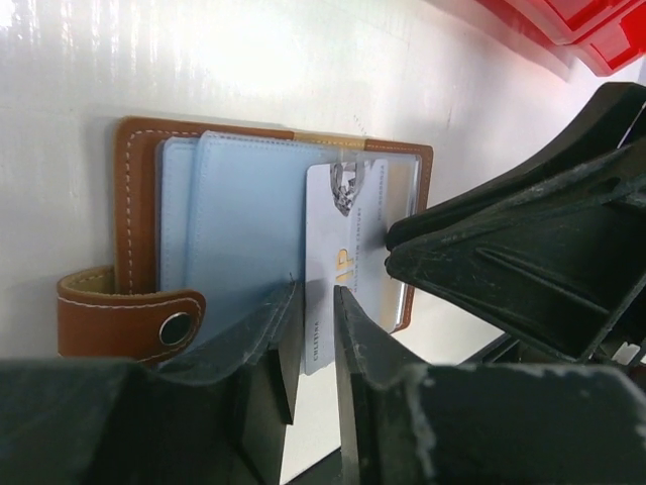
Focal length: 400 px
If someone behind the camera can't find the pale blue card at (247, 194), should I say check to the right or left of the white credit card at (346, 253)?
Left.

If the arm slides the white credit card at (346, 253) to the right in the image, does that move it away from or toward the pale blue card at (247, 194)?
Away from.

